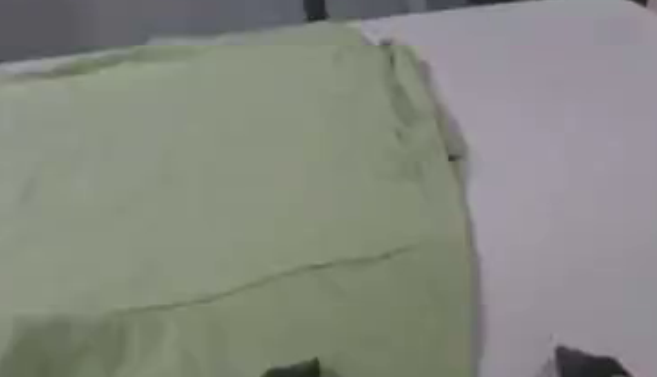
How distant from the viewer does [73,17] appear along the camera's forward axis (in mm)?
1925

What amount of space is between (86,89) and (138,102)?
0.164ft

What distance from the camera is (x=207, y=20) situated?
1.942 meters

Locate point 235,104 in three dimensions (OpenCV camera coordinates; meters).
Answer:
(-0.057, -0.053, 0.403)

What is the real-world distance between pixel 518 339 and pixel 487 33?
326 millimetres

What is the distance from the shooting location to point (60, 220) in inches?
12.21

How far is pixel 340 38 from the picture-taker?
0.494 m

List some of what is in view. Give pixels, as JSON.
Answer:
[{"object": "cloth", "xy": [202, 356]}]

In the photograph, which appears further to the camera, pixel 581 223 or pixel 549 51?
pixel 549 51

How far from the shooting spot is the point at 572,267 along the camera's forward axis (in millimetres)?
235

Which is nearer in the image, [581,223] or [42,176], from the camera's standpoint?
[581,223]

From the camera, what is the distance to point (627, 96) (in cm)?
36.1

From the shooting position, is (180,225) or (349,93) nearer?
(180,225)

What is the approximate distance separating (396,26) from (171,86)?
0.188 m

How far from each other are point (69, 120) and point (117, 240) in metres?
0.142

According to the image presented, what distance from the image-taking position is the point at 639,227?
25.1 centimetres

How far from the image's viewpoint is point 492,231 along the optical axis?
0.857ft

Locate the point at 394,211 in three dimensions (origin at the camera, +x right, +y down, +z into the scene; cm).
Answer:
(3.2, 1.1, 28.7)
